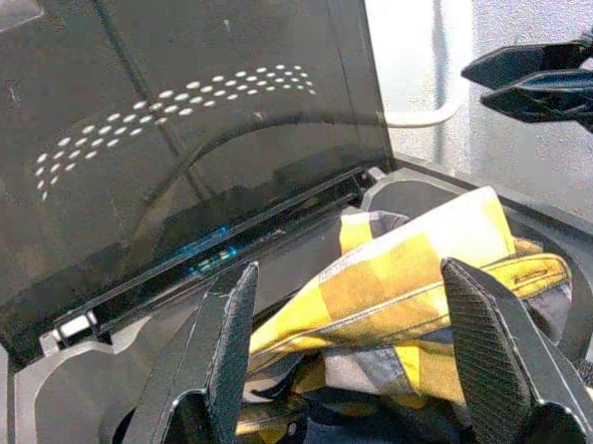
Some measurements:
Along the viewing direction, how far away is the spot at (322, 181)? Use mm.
458 mm
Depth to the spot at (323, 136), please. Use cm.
43.9 cm
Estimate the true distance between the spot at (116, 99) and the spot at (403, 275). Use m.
0.259 m
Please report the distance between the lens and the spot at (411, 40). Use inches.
25.8 in
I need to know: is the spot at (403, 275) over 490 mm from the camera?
no
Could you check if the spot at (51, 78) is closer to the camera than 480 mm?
yes
